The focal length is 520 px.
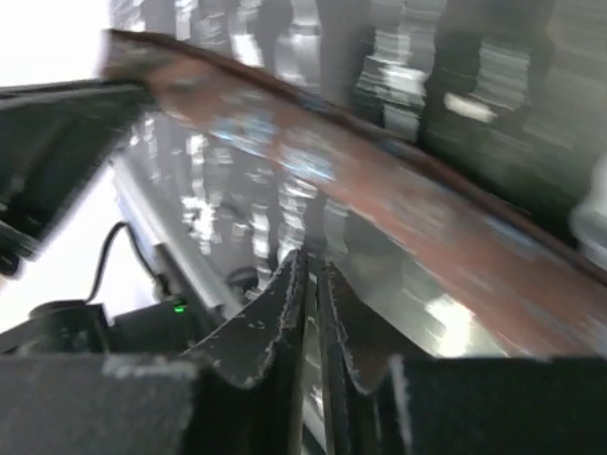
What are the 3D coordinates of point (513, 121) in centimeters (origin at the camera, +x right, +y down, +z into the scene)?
(6.0, -3.0, 14.6)

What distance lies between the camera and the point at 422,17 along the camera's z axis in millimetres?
166

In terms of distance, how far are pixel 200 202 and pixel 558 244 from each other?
30.4 cm

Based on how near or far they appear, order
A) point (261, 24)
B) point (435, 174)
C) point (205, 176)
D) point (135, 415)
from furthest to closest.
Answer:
point (205, 176), point (261, 24), point (435, 174), point (135, 415)

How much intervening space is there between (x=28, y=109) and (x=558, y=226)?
0.193 metres

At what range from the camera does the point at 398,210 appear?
0.174m

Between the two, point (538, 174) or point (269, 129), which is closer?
point (538, 174)

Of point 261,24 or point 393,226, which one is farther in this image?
point 261,24

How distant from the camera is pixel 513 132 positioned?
5.78 inches

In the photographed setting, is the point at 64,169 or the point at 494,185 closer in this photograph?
the point at 494,185

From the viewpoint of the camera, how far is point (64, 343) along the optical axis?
38.7cm

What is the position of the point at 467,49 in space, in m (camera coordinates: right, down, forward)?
(0.050, -0.054, 0.154)

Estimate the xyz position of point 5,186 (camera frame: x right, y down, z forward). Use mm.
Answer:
(-120, -17, 212)

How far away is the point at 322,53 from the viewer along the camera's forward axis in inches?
8.66

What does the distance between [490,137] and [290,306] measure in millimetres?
87

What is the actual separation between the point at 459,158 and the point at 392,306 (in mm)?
77

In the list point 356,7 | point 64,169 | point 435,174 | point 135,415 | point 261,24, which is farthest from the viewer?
point 261,24

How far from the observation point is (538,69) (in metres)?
0.135

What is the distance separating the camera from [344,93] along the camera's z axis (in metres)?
0.213

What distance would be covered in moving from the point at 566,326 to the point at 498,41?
0.264ft

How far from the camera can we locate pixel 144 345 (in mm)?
420

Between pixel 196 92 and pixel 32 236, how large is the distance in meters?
0.090

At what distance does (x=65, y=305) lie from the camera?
16.02 inches
